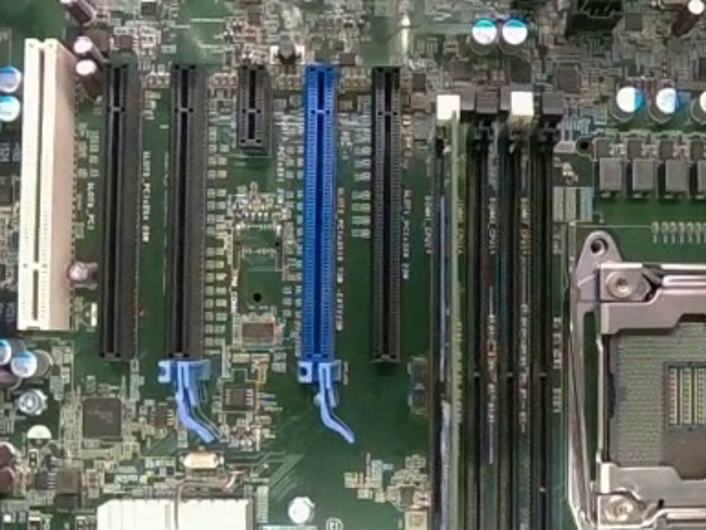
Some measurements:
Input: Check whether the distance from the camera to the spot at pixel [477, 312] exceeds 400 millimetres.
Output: No.
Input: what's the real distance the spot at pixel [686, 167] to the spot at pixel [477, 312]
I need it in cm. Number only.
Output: 8.0
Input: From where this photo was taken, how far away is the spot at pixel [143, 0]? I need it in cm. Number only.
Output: 24.2
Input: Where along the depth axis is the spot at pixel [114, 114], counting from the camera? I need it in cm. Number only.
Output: 23.0
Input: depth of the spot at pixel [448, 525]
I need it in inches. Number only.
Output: 7.6
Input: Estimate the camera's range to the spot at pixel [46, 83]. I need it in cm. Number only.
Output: 22.4
